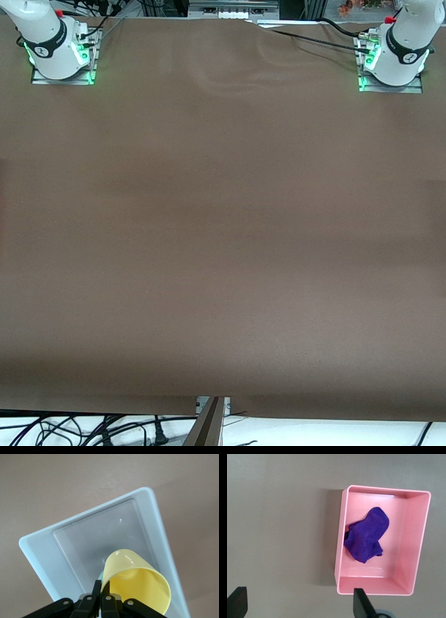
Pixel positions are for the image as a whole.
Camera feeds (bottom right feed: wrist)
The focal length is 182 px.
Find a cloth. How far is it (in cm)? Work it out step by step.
Position in the image: (367, 534)
Opposite edges: (349, 552), (389, 522)
Size in pixels = √((389 − 349)² + (552 − 522)²) = 50 px
Actual size ≈ 16.3 cm
Depth = focal length × actual size ÷ size in pixels = 182 × 16.3 ÷ 50 = 59.3 cm
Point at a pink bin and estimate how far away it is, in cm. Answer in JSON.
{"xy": [376, 590], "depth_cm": 56.6}
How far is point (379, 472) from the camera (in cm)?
58.2
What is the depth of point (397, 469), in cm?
58.4
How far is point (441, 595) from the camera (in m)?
0.681
